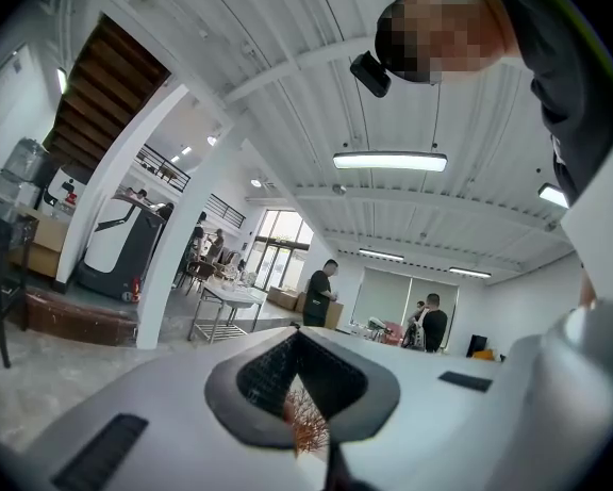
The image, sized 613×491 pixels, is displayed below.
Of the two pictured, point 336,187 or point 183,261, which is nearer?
point 336,187

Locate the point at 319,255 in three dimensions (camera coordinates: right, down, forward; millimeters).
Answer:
(444, 317, 5320)

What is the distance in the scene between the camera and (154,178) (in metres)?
4.292

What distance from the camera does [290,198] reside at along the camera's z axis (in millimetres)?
2948

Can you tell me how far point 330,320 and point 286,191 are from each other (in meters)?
4.285

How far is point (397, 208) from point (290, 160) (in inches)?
76.86

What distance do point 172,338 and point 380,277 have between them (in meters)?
5.234

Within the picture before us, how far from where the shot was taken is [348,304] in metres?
4.923

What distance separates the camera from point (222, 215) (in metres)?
6.166

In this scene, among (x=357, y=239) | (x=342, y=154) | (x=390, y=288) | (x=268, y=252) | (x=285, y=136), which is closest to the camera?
(x=342, y=154)

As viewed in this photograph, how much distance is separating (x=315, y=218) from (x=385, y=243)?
1830 mm

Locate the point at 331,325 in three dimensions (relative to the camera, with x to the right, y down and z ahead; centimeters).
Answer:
(84.7, 263.1, 494.2)

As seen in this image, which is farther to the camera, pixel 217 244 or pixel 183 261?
pixel 217 244

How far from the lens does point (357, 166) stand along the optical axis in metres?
1.632

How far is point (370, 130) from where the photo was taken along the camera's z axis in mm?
1480

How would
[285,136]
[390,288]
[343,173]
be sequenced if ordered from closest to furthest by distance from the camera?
[285,136], [343,173], [390,288]

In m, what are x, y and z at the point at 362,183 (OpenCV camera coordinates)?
(0.862, -0.949, 2.337)

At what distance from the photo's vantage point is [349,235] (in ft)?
13.642

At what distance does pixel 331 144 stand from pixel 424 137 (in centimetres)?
106.1

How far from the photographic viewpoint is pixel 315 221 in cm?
384.5

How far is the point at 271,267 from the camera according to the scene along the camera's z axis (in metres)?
5.873

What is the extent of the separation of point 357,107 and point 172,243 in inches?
86.48

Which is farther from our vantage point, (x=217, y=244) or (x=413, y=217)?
(x=217, y=244)
